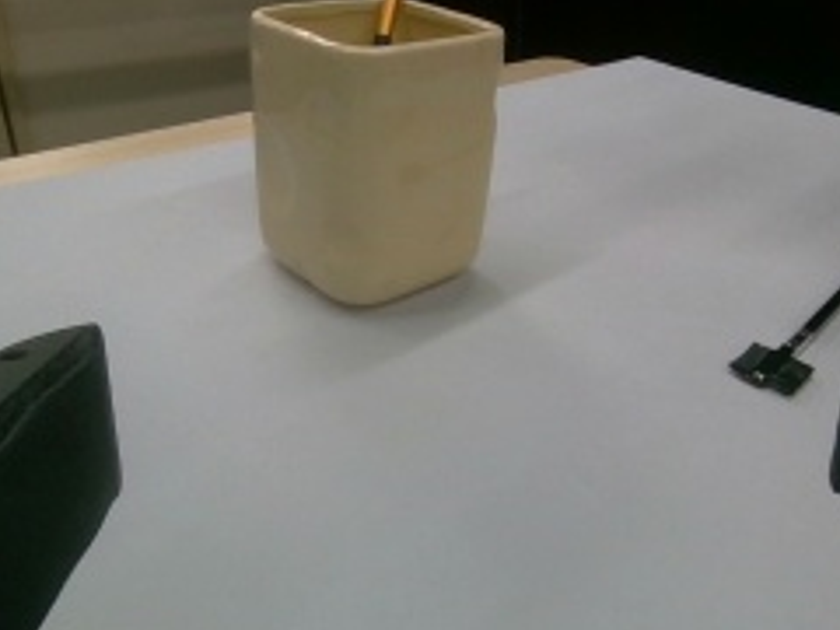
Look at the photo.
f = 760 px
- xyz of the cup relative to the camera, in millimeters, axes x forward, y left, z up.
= 268, 8, 64
